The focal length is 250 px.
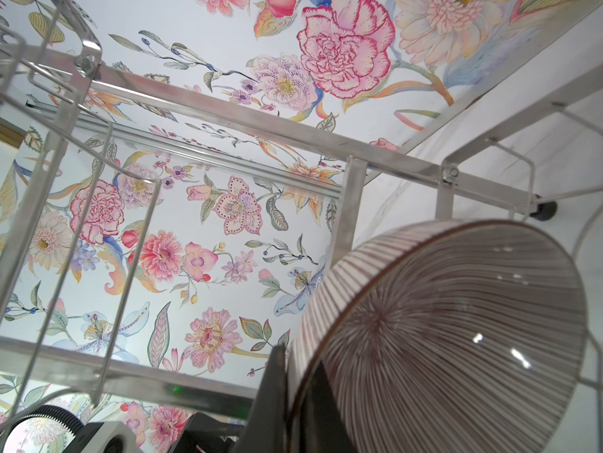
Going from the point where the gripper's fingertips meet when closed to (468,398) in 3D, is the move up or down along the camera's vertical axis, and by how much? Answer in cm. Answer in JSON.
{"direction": "down", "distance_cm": 2.8}

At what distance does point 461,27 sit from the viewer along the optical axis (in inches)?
10.65

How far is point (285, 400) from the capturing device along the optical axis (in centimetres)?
7.2

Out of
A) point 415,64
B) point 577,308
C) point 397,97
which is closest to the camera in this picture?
point 577,308

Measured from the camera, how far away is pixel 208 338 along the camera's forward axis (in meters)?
0.70

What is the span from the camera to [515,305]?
0.355 ft

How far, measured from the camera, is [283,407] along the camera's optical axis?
0.07m

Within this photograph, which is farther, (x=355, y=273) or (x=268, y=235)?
(x=268, y=235)

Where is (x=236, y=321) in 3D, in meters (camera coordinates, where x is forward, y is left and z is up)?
(0.714, 0.186, -0.247)

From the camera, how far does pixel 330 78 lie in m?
0.38

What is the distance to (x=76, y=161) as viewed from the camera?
0.69 meters

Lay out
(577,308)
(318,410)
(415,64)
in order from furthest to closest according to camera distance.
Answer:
(415,64) → (577,308) → (318,410)

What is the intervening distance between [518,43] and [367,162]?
0.25m

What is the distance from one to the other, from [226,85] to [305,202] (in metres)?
0.41

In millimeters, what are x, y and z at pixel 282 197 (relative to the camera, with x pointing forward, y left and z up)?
(778, 63, 87)

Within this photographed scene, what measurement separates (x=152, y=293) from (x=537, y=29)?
2.794 ft

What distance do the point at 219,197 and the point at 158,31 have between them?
0.43m

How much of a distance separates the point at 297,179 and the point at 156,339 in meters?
0.57

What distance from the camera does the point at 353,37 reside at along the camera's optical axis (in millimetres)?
311

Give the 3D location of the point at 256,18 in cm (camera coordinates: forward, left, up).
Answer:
(31.5, 5.9, 25.3)

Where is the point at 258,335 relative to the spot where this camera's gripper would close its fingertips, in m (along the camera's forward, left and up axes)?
(0.624, 0.119, -0.238)

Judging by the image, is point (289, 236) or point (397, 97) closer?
point (397, 97)

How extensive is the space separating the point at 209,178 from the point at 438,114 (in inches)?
23.76

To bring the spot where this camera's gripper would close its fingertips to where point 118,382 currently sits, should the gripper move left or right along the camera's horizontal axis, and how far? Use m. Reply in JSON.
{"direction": "left", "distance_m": 0.093}

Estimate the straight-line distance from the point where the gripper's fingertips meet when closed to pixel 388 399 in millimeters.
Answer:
67

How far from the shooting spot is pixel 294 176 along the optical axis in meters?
0.76
